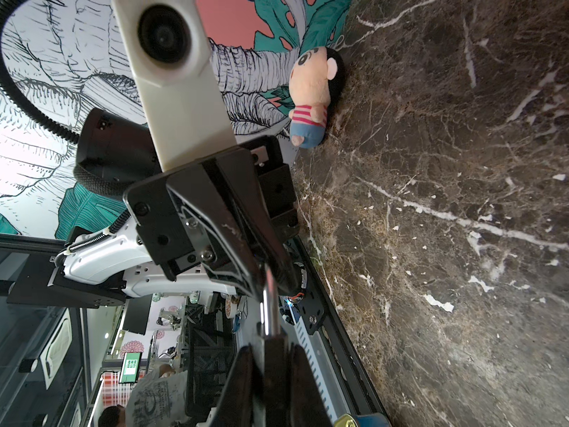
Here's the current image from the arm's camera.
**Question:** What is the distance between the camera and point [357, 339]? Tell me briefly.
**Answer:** Point [357, 339] has a depth from the camera of 343 mm.

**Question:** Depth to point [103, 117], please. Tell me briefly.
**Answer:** Point [103, 117] is at a depth of 180 mm.

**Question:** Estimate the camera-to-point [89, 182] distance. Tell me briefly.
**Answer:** From where the picture was taken, point [89, 182] is about 185 mm away.

